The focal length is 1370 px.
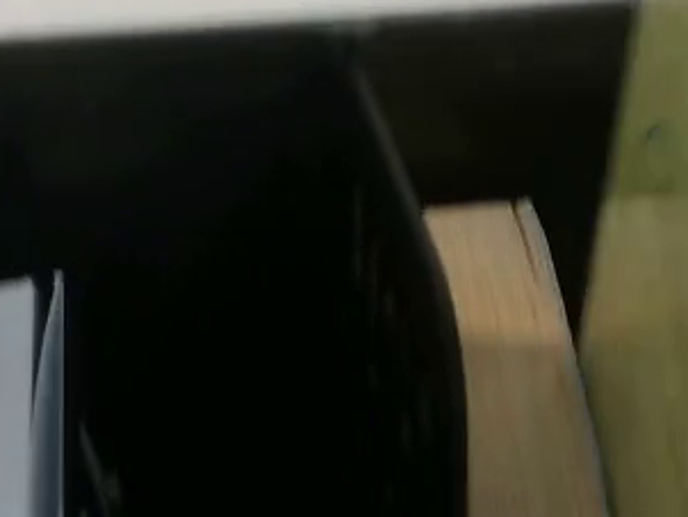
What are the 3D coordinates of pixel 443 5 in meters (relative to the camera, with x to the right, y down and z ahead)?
(0.022, -0.056, 0.310)

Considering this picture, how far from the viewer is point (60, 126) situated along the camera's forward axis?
0.28 meters

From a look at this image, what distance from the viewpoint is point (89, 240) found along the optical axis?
0.29 meters

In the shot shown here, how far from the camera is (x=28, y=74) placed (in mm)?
275

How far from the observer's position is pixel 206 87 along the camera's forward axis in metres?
0.28

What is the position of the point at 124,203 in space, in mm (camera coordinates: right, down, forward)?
(-46, -11, 292)

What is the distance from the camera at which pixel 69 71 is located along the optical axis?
27.6 centimetres

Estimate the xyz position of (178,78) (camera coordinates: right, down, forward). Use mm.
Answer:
(-33, -36, 281)

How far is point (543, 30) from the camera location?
11.67 inches

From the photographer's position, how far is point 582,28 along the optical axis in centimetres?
29.8

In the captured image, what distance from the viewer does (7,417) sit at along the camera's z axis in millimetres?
216

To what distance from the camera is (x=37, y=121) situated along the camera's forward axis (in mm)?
279
